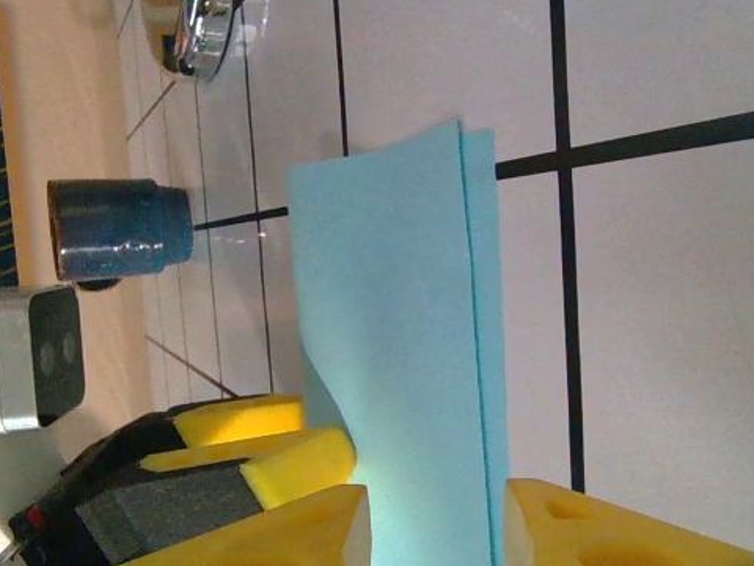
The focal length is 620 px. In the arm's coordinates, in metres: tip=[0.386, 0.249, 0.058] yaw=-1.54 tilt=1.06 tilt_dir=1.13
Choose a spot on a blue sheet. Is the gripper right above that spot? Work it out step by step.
Blue sheet: at (395, 224)
Where the gripper would land: (635, 457)
Gap right in the image: about -0.085 m
Gap up in the image: about 0.048 m
Image right, in the arm's axes = (cos(yaw), sin(yaw)) = (cos(-1.54), sin(-1.54)) = (0.031, -1.000)
Image up, in the arm's axes = (-sin(yaw), cos(yaw)) = (1.000, 0.031)
Move = gap right * image right + gap up * image up = -0.085 * (0.031, -1.000) + 0.048 * (1.000, 0.031) = (0.045, 0.086) m
New position = tip + move = (0.386, 0.249) + (0.045, 0.086) = (0.431, 0.335) m
Distance to move = sqrt(0.045^2 + 0.086^2) = 0.097 m
Lined up (within 0.02 m)? 0.097 >= 0.02, so no
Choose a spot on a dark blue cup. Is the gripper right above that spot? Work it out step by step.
Dark blue cup: at (115, 227)
Where the gripper would land: (635, 457)
Gap right in the image: about -0.346 m
Gap up in the image: about 0.058 m
Image right, in the arm's axes = (cos(yaw), sin(yaw)) = (cos(-1.54), sin(-1.54)) = (0.031, -1.000)
Image up, in the arm's axes = (-sin(yaw), cos(yaw)) = (1.000, 0.031)
Move = gap right * image right + gap up * image up = -0.346 * (0.031, -1.000) + 0.058 * (1.000, 0.031) = (0.047, 0.348) m
New position = tip + move = (0.386, 0.249) + (0.047, 0.348) = (0.433, 0.597) m
Distance to move = sqrt(0.047^2 + 0.348^2) = 0.351 m
Lined up (within 0.02 m)? 0.351 >= 0.02, so no
